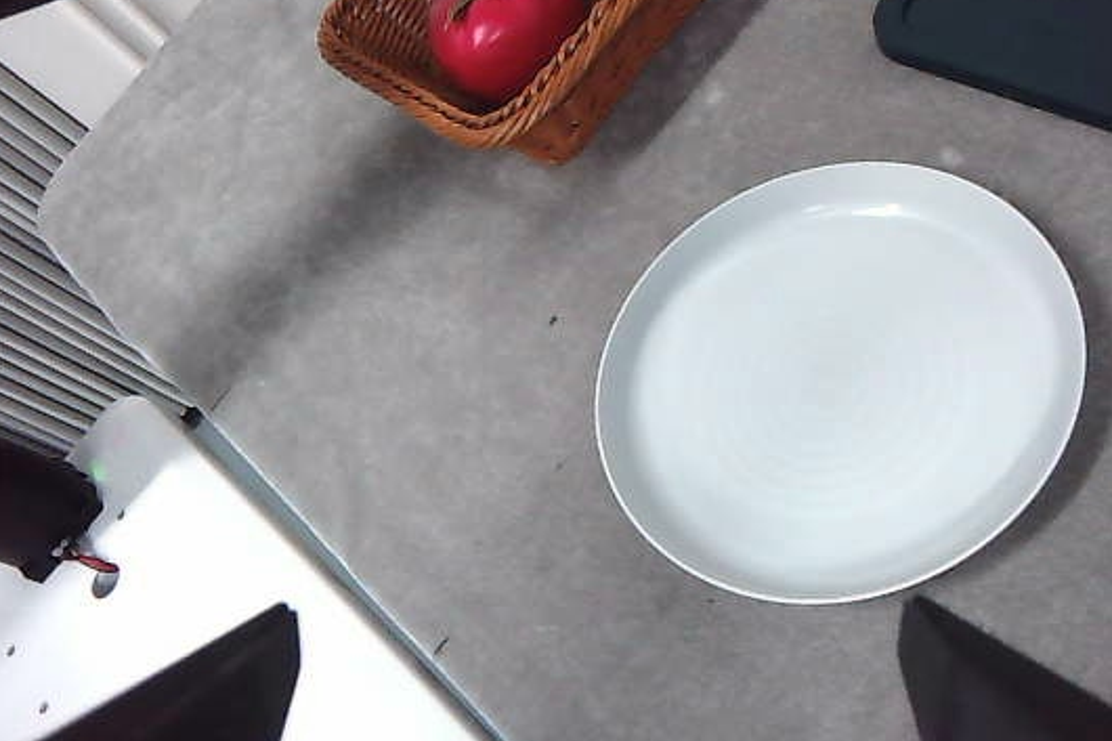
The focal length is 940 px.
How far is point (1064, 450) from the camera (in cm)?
32.6
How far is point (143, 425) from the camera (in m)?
0.551
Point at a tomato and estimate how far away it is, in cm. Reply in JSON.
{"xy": [506, 5], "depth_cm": 46.6}
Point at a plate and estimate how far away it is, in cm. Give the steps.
Location: (842, 372)
Opposite edges: (596, 384), (1081, 384)
Size in the image = 1081 - 596 = 485 px
Actual size ≈ 18.3 cm
Depth = focal length · actual size / size in the image = 940 · 18.3 / 485 = 35.5 cm
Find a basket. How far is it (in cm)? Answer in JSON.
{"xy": [370, 36], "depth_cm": 55.5}
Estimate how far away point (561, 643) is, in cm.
38.0
